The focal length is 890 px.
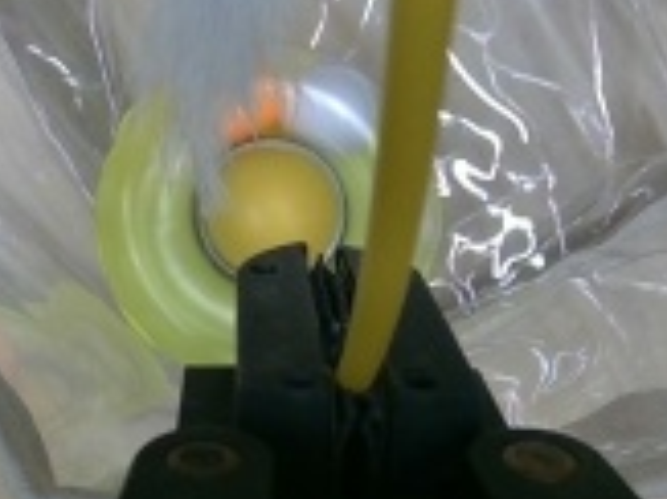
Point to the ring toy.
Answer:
(149,227)

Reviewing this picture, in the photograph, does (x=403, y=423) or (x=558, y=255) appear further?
(x=558, y=255)

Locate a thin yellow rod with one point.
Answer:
(419, 38)

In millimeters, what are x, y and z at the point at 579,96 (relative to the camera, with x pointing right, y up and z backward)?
(83, 52, -314)

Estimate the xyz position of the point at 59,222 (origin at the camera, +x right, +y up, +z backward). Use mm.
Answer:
(-96, 9, -302)

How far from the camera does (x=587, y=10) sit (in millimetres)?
308

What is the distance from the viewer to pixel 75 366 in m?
0.318

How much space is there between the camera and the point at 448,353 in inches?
3.51

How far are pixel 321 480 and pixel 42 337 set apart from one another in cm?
25.4

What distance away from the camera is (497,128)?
1.025ft

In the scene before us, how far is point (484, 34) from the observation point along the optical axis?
0.994 feet

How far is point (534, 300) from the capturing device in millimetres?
326

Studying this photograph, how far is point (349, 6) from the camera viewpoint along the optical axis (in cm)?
28.2

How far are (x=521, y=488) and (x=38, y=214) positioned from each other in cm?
26.0

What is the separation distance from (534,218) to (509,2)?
0.246 ft

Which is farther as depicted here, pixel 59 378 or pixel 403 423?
pixel 59 378

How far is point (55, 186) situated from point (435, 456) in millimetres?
245

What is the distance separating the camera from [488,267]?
0.321m

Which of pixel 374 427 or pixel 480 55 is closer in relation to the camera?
pixel 374 427
